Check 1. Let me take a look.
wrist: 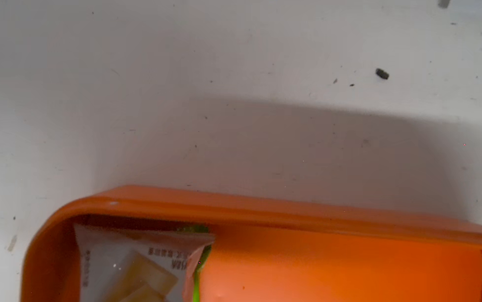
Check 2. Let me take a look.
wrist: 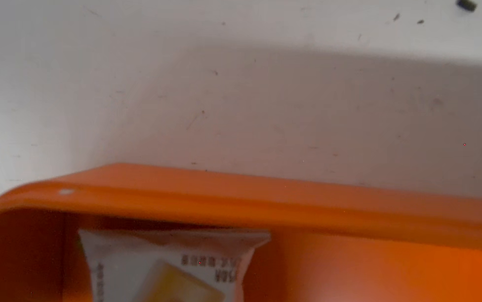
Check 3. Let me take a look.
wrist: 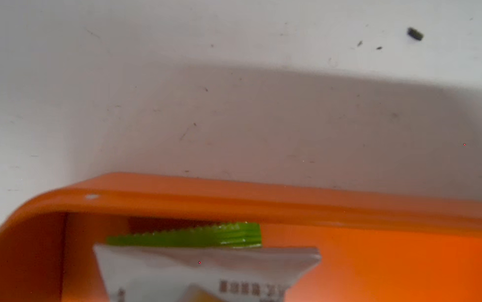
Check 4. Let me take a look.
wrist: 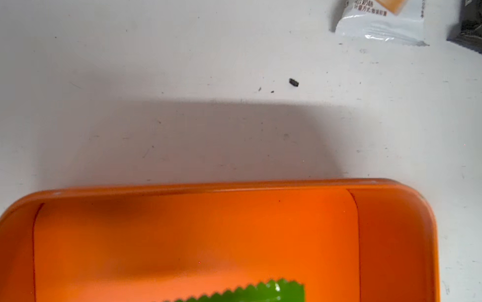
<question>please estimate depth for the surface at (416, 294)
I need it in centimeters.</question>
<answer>Close to 16.0 cm.</answer>
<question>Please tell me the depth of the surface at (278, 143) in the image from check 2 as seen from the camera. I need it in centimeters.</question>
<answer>Somewhere near 11.8 cm.</answer>
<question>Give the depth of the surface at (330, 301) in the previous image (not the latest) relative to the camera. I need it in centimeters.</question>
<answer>It's roughly 13.5 cm from the lens.</answer>
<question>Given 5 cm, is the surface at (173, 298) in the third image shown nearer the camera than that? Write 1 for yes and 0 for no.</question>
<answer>0</answer>
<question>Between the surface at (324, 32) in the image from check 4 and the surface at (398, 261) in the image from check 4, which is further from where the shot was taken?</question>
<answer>The surface at (324, 32) in the image from check 4 is deeper.</answer>
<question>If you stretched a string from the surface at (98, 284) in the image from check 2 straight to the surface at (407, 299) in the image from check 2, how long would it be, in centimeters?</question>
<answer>Roughly 10.5 cm in a straight line.</answer>
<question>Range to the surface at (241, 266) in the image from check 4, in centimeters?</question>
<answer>About 18.6 cm.</answer>
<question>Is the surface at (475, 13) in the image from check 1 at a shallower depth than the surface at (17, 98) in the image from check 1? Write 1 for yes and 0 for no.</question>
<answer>0</answer>
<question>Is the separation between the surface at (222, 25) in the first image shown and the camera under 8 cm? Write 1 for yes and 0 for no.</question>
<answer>0</answer>
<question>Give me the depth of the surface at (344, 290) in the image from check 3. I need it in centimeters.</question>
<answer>13.5 cm or so.</answer>
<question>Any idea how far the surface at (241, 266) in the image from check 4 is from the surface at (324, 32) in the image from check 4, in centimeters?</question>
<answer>Close to 13.7 cm.</answer>
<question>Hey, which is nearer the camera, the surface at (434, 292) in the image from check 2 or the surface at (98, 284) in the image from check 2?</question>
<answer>The surface at (98, 284) in the image from check 2 is nearer the lens.</answer>
